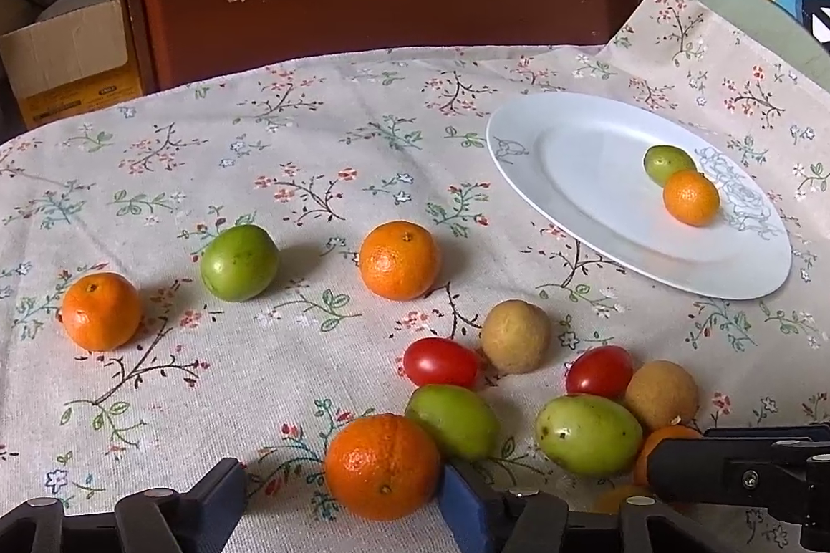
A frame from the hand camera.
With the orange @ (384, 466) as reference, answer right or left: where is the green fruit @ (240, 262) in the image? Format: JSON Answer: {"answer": "left"}
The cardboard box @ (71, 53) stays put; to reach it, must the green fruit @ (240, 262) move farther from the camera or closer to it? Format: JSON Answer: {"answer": "farther"}
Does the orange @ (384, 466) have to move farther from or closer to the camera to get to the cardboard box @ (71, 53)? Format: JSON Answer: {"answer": "farther"}
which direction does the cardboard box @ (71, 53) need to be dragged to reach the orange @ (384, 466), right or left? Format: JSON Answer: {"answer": "right"}
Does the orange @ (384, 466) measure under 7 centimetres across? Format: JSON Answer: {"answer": true}
